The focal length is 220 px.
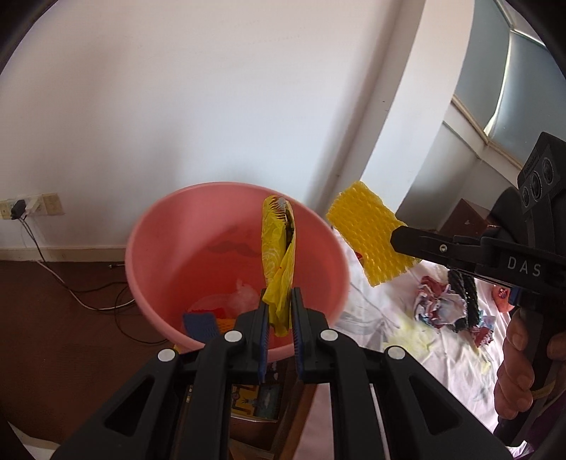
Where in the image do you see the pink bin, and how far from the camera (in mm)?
(170, 255), 255 mm

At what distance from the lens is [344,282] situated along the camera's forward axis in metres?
0.203

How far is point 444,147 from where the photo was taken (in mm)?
916

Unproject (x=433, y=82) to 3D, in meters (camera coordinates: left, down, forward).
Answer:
(-0.477, -0.495, 0.416)

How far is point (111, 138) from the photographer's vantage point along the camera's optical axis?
1.336ft

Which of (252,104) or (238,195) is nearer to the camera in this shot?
(238,195)

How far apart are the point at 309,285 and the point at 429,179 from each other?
1267 mm

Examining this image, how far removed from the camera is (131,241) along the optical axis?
0.165 m

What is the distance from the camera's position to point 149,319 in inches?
4.97

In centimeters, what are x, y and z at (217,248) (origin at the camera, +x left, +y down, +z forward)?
(10.0, 1.3, 33.3)

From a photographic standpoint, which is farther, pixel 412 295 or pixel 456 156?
pixel 456 156

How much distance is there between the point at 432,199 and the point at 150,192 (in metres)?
1.594

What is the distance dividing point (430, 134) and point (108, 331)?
126.4 centimetres

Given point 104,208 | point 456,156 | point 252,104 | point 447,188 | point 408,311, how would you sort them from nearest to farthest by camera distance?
1. point 408,311
2. point 252,104
3. point 104,208
4. point 456,156
5. point 447,188

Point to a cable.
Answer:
[21,209]

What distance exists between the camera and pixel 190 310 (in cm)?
32.6

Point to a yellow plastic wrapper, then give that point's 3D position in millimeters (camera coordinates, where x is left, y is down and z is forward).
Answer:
(278, 255), at (2, 8, 123)

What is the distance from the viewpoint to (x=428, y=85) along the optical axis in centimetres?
42.5

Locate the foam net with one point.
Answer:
(371, 244)

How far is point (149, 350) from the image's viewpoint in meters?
0.507

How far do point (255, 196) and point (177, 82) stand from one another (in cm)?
40.4
